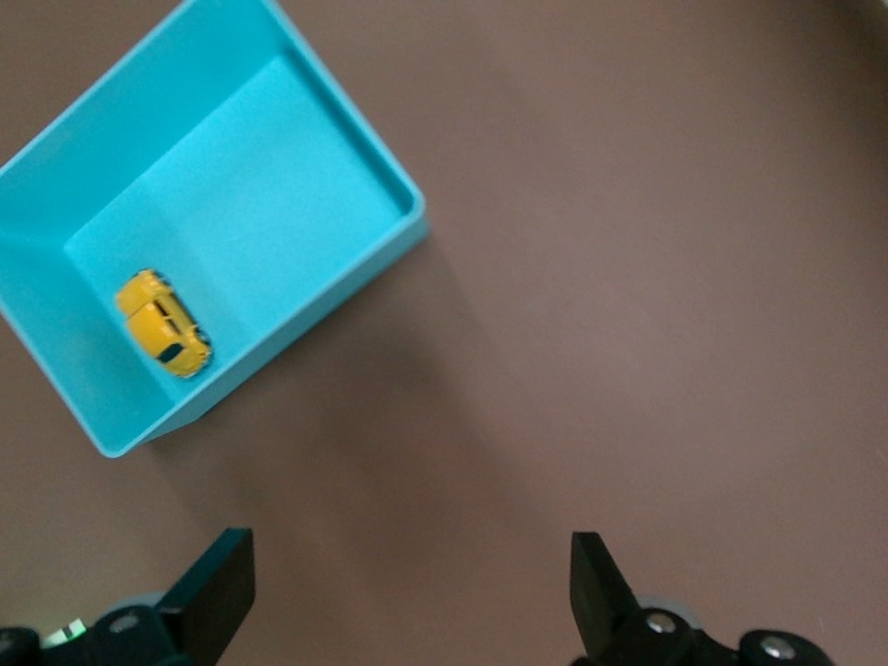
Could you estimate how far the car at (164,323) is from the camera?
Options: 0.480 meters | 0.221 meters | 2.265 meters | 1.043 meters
0.480 meters
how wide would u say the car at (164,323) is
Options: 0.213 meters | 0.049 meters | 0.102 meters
0.049 meters
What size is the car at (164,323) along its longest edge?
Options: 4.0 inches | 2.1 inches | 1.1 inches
4.0 inches
